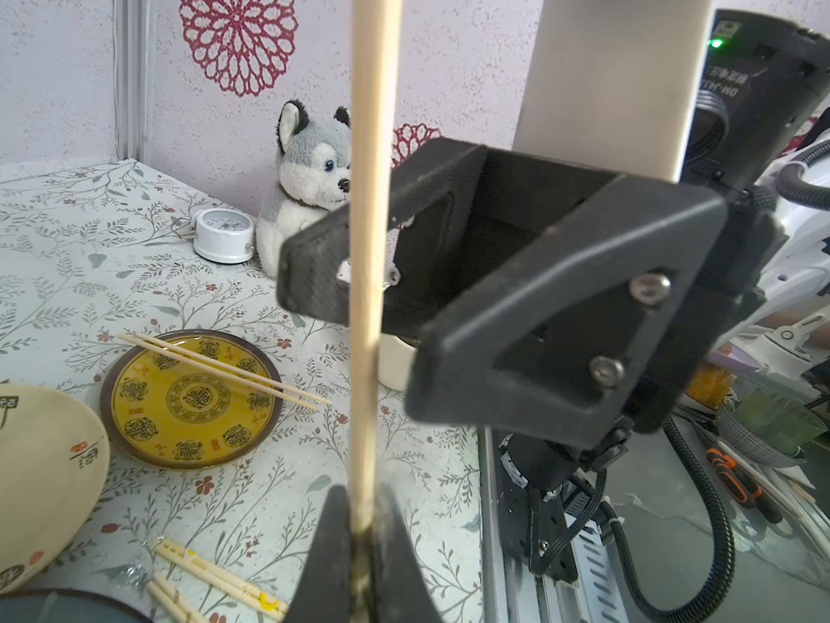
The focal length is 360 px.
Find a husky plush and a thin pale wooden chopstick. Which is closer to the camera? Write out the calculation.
Husky plush: at (313, 158), depth ≈ 46.3 cm
Thin pale wooden chopstick: at (156, 341), depth ≈ 35.9 cm
Compare the depths: 35.9 < 46.3
Answer: thin pale wooden chopstick
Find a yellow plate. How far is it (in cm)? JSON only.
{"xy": [188, 419], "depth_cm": 32.3}
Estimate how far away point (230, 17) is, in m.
0.578
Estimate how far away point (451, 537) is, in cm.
31.8
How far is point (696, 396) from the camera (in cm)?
62.1
